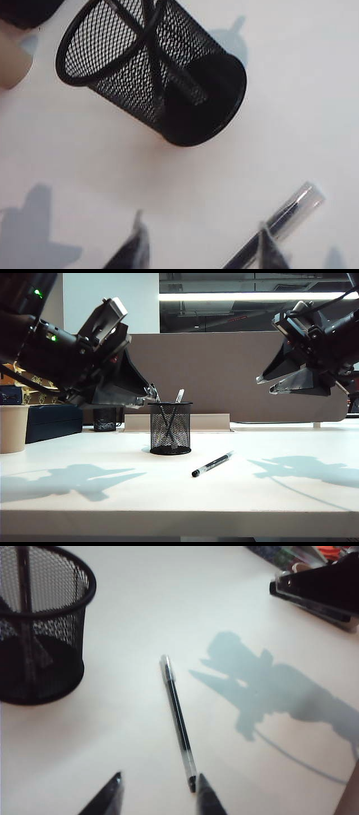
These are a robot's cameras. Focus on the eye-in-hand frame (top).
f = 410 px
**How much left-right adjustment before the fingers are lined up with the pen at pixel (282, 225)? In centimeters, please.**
Right: 3.0 centimeters

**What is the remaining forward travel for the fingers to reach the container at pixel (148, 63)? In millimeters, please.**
146 millimeters

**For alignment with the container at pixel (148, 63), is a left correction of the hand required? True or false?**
True

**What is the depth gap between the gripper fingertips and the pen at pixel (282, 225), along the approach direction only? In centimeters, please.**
8.9 centimeters

